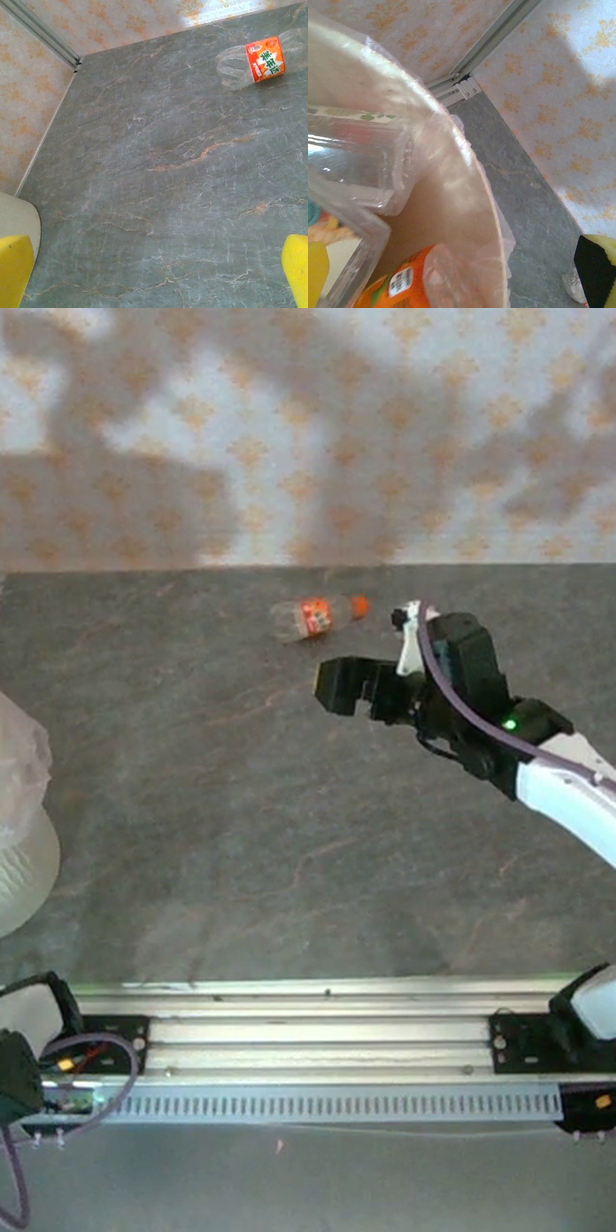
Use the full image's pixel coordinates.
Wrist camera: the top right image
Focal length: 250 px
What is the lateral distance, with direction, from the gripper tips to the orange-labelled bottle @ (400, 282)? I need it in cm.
Taken left-right from the claw, the orange-labelled bottle @ (400, 282) is located 2.6 cm left.
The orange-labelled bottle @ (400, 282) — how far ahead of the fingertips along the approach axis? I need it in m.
The axial distance from the jaws to the orange-labelled bottle @ (400, 282) is 0.020 m.
